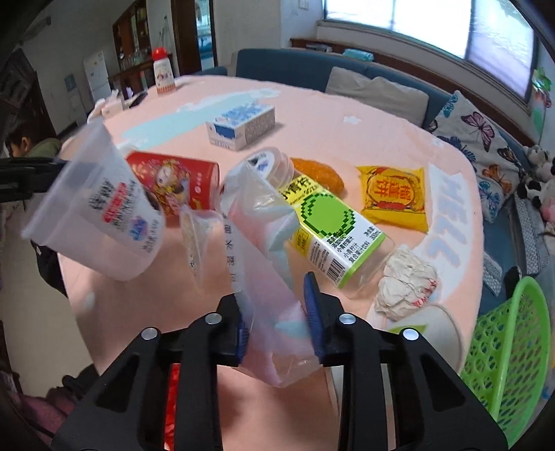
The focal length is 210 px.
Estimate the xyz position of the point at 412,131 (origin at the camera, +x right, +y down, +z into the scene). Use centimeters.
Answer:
(30.5, -21.3, 39.1)

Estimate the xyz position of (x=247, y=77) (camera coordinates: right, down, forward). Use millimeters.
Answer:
(-255, -1147, 1380)

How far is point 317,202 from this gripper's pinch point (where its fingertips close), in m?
0.083

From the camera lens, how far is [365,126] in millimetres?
383

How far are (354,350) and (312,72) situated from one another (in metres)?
1.451

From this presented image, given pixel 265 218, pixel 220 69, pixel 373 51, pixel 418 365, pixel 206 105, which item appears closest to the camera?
pixel 418 365

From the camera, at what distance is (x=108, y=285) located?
16.9 centimetres

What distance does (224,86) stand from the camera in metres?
0.573

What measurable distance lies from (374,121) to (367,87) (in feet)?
2.439

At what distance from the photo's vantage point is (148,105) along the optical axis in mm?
530

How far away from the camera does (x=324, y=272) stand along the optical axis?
0.591ft

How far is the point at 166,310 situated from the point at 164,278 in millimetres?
33

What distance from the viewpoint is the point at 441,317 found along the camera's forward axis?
3.76 inches

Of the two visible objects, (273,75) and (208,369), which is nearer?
(208,369)

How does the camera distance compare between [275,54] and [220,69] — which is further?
[220,69]

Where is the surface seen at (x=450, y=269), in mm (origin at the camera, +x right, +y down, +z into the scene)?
(197, 53, 186)

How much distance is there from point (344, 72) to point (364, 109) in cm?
79.8

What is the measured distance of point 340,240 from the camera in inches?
6.27

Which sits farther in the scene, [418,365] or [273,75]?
[273,75]

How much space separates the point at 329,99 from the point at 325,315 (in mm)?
550

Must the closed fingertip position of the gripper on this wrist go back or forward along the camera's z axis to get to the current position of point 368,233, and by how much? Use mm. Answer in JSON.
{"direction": "forward", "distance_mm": 33}

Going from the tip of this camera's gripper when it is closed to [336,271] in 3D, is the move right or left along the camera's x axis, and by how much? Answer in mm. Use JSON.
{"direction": "right", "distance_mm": 44}

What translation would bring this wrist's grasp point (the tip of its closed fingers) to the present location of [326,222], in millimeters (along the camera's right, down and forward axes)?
(36, -37, 40)

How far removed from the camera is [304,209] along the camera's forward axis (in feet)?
0.584

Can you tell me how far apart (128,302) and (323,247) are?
192 mm

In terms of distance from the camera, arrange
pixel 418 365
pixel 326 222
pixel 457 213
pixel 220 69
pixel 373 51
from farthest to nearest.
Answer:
1. pixel 220 69
2. pixel 373 51
3. pixel 457 213
4. pixel 326 222
5. pixel 418 365

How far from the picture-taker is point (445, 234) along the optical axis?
8.55 inches
